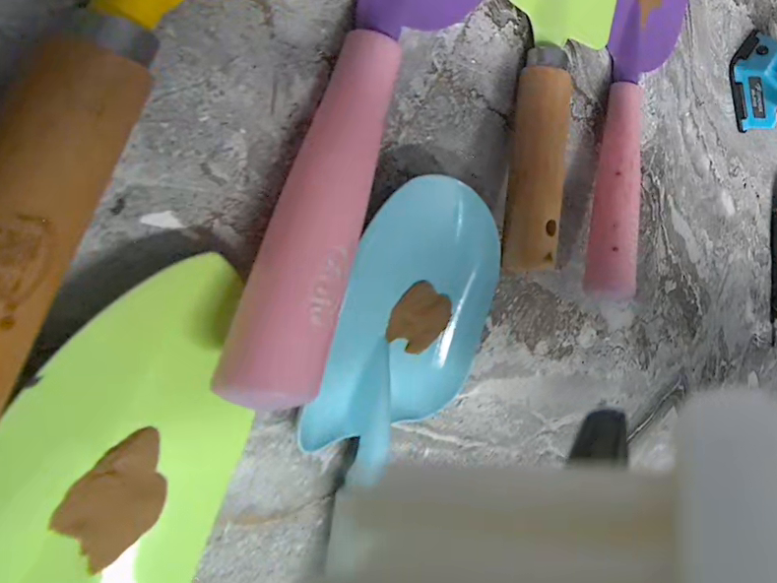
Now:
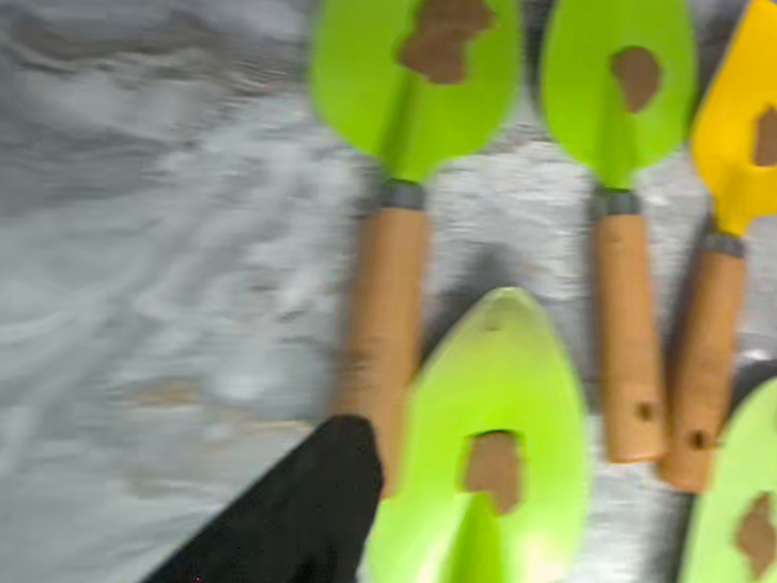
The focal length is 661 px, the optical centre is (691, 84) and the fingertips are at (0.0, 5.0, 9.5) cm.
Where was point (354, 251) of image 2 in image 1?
out of view
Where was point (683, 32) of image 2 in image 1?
out of view
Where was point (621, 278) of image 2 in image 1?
out of view
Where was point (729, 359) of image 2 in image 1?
[85, 232]
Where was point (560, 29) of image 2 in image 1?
out of view
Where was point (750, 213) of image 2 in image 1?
out of view
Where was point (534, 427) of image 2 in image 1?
out of view
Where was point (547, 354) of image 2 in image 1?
out of view
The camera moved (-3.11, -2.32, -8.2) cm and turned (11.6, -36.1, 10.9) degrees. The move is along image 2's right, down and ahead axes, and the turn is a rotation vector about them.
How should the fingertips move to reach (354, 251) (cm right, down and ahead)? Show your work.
Match in image 1: out of view, so can't triangulate
Depth ≈ 23.0 cm
Right of the camera ≈ -11.7 cm
Down from the camera ≈ 5.5 cm
From the fingertips = (right, down, depth) − fingertips = (-11.7, 5.5, 23.0) − (0.0, 5.0, 9.5) = (-11.7, 0.5, 13.5) cm
Between the fingers? no
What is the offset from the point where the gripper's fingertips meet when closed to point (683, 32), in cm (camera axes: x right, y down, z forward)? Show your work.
Match in image 1: out of view, so can't triangulate
Depth ≈ 29.4 cm
Right of the camera = (x − centre x) × depth ÷ focal length = (683 − 691) × 29.4 ÷ 661 = -0.4 cm
Down from the camera = (y − centre y) × depth ÷ focal length = (32 − 84) × 29.4 ÷ 661 = -2.3 cm
From the fingertips = (right, down, depth) − fingertips = (-0.4, -2.3, 29.4) − (0.0, 5.0, 9.5) = (-0.4, -7.3, 19.9) cm
Between the fingers? no
